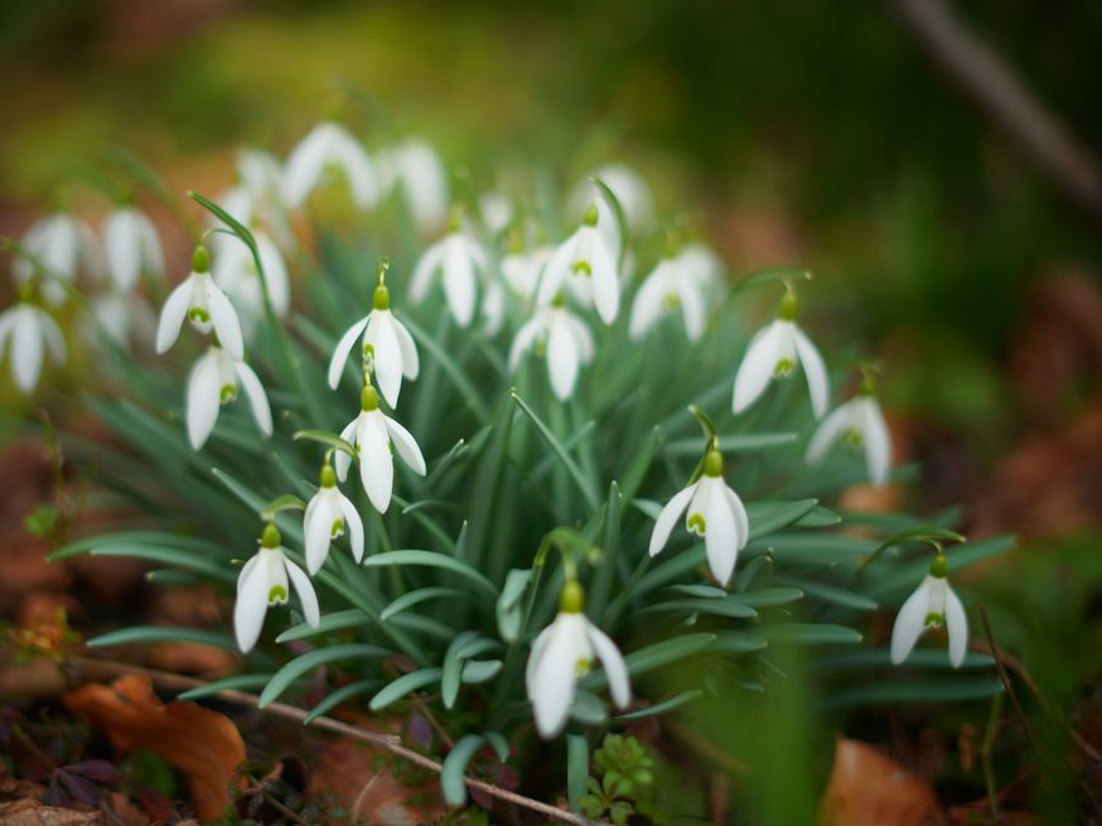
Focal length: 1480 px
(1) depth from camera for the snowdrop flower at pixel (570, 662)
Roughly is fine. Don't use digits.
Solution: Twenty-seven centimetres.
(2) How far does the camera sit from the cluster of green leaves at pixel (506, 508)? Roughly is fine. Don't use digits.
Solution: Thirty-three centimetres.
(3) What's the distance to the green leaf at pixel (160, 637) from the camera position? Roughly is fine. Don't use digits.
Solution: Thirty-three centimetres.
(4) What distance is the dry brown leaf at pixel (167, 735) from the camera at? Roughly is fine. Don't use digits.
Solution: Thirty-four centimetres.
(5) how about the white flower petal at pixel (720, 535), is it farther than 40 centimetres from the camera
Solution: No.
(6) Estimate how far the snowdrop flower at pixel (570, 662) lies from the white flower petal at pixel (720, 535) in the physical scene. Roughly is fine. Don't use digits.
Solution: Four centimetres.
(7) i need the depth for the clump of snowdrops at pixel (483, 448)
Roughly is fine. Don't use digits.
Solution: Thirty-two centimetres.
